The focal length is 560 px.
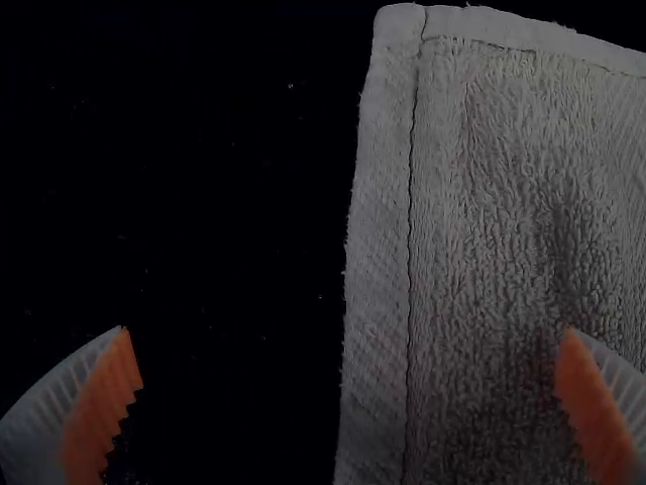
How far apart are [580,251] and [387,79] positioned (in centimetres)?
6.1

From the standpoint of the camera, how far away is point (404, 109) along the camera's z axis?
0.126 meters

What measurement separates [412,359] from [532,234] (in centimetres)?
3.8

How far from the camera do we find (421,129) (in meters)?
0.124

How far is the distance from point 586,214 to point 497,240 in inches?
0.93

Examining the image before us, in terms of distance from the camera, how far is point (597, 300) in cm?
11.5

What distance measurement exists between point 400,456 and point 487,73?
0.298ft

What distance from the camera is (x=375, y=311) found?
11.6 centimetres

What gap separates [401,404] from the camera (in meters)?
0.112

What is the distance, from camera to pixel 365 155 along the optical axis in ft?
0.408

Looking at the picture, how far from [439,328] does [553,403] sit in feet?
0.104

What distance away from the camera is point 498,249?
0.117 meters

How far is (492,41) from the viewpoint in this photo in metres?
0.128

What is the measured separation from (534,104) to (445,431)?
0.257 feet

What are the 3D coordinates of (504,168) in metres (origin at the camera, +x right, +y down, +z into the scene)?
(0.034, -0.019, 0.120)

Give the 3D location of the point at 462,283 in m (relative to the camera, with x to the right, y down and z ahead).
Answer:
(0.023, 0.007, 0.116)

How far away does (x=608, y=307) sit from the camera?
114 mm

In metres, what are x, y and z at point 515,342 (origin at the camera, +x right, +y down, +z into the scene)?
(0.035, 0.019, 0.114)
